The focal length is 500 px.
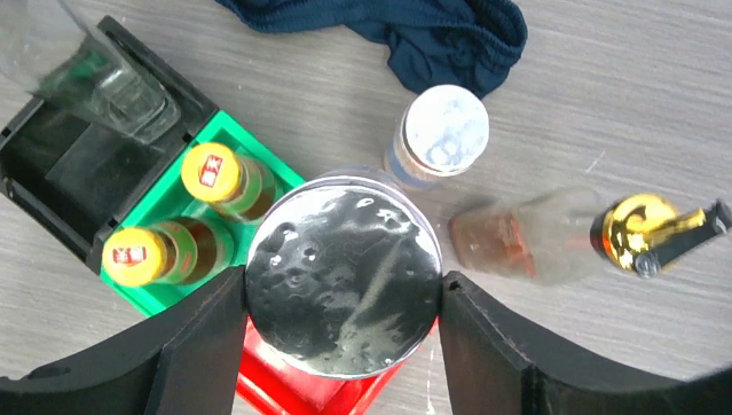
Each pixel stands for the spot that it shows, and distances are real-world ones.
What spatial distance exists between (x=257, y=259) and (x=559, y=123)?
0.427 metres

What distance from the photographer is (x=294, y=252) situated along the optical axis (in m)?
0.135

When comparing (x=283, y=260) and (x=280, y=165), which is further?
(x=280, y=165)

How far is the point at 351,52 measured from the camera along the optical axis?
0.482m

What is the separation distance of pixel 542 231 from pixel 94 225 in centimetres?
38.7

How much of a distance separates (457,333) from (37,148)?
43.4 cm

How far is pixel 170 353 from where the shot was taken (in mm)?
85

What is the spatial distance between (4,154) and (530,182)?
462 mm

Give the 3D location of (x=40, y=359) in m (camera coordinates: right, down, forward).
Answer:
(-0.304, 0.142, 0.446)

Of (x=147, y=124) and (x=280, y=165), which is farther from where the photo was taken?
(x=147, y=124)

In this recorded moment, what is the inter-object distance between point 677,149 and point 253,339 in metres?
0.449

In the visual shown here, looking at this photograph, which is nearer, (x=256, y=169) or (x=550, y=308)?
(x=256, y=169)

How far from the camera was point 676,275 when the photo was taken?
48.7cm

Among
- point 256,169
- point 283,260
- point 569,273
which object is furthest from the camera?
point 256,169

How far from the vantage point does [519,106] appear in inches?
19.23

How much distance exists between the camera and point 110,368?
0.242ft

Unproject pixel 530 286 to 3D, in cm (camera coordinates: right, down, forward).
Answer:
(15.8, 7.5, 47.8)

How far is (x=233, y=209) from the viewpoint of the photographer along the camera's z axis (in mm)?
322

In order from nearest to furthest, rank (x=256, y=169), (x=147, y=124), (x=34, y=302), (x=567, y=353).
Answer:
(x=567, y=353) < (x=256, y=169) < (x=147, y=124) < (x=34, y=302)

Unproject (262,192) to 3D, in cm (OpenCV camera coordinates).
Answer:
(-7.2, -1.1, 34.5)

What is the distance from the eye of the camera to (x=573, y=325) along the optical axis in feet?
1.568

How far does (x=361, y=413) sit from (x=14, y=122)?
14.09 inches

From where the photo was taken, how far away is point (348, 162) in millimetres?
475
